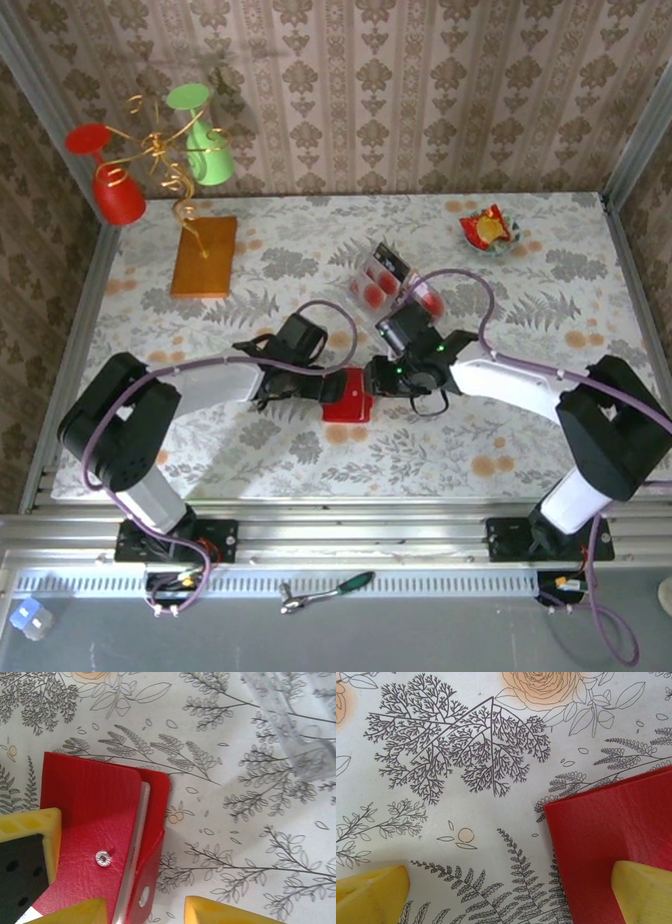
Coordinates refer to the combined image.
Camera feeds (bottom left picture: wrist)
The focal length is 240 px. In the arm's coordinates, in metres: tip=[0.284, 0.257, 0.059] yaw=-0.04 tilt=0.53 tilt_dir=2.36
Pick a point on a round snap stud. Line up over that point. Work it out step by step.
Round snap stud: at (103, 857)
Spot straight below the gripper: (177, 873)
Gap right in the image ≈ -0.040 m
Gap up in the image ≈ 0.008 m
Image right, in the arm's axes = (cos(yaw), sin(yaw)) = (cos(-0.04), sin(-0.04)) = (0.999, -0.040)
Image up, in the arm's axes = (-sin(yaw), cos(yaw)) = (0.040, 0.999)
Move = gap right × image right + gap up × image up = -0.040 × (0.999, -0.040) + 0.008 × (0.040, 0.999) = (-0.040, 0.010) m
Goal = tip + move = (0.284, 0.257) + (-0.040, 0.010) = (0.244, 0.267) m
Length of the move = √((-0.040)² + 0.010²) = 0.041 m
Lined up already (within 0.02 m)? 0.041 ≥ 0.02, so no
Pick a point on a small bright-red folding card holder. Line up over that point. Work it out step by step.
Small bright-red folding card holder: at (89, 812)
Spot straight below the gripper: (177, 873)
Gap right in the image ≈ -0.048 m
Gap up in the image ≈ 0.035 m
Image right, in the arm's axes = (cos(yaw), sin(yaw)) = (cos(-0.04), sin(-0.04)) = (0.999, -0.040)
Image up, in the arm's axes = (-sin(yaw), cos(yaw)) = (0.040, 0.999)
Move = gap right × image right + gap up × image up = -0.048 × (0.999, -0.040) + 0.035 × (0.040, 0.999) = (-0.047, 0.037) m
Goal = tip + move = (0.284, 0.257) + (-0.047, 0.037) = (0.237, 0.294) m
Length of the move = √((-0.047)² + 0.037²) = 0.060 m
Lined up already (within 0.02 m)? 0.060 ≥ 0.02, so no
